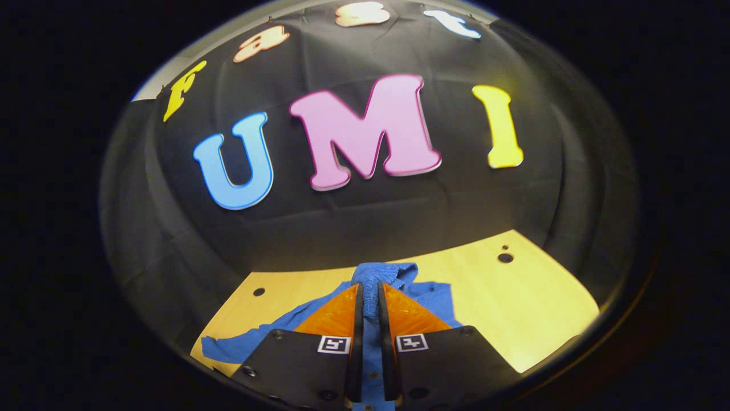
Please tell me whether the spot at pixel (244, 327) or the spot at pixel (395, 261) is farther from the camera.
spot at pixel (395, 261)
Is the distance from the camera to the spot at pixel (453, 290) greater than the distance to the spot at pixel (244, 196)? Answer yes or no.
No
What depth does the camera see the spot at pixel (436, 135) at (cm)? Just the number.
41.9
